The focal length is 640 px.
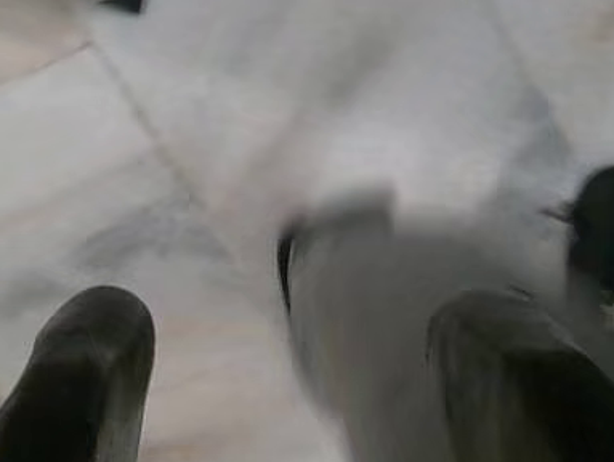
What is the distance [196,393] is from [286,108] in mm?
283

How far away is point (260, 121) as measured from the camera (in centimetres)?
59.9

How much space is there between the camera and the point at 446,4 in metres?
0.604

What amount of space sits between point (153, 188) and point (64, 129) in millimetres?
98

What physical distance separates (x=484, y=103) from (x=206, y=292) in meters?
0.308

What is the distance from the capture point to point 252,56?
1.949 ft

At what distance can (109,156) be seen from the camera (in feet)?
1.949

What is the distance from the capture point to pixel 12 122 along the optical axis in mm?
587

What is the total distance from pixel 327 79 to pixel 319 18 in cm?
5.3

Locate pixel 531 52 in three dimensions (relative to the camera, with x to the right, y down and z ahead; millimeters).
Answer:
(198, -158, 612)

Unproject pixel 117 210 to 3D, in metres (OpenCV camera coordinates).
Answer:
(-0.178, -0.020, 0.598)

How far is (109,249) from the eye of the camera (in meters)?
0.601

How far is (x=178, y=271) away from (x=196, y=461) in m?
0.189

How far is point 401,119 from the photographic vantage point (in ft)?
1.992

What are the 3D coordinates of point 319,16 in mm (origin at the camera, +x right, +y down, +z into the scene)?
(10, -190, 596)

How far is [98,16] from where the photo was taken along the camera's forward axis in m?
0.583

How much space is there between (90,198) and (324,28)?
0.264m

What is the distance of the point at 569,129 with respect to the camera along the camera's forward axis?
62.0 cm
